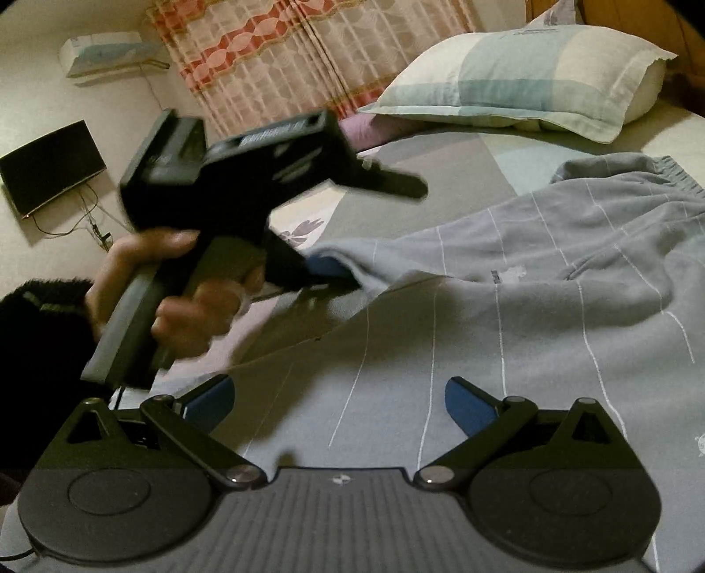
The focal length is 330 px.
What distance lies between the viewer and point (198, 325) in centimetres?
16.5

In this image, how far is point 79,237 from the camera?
1.49m

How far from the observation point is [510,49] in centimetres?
36.3

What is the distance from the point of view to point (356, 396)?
168 millimetres

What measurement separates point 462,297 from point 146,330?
16.8 cm

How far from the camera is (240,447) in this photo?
17.3cm

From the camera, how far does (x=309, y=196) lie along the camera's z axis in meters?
0.63

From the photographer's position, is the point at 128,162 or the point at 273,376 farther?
the point at 128,162

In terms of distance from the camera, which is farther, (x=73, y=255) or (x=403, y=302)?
(x=73, y=255)

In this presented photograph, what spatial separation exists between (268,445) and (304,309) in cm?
12.5

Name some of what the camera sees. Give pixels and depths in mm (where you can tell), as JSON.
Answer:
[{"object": "wall-mounted TV", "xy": [53, 168]}, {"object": "checked pillow", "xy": [520, 84], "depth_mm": 351}]

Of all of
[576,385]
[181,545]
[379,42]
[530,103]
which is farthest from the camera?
[379,42]

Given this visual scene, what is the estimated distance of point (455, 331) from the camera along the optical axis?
0.533 ft

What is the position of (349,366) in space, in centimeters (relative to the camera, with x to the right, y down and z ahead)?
(0.3, 3.6, 18.7)

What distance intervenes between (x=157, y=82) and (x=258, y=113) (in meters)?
1.07

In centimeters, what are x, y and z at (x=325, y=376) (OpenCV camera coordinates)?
(-1.0, 4.3, 19.1)

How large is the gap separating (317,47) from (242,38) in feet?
2.09

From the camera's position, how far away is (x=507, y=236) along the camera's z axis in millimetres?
207
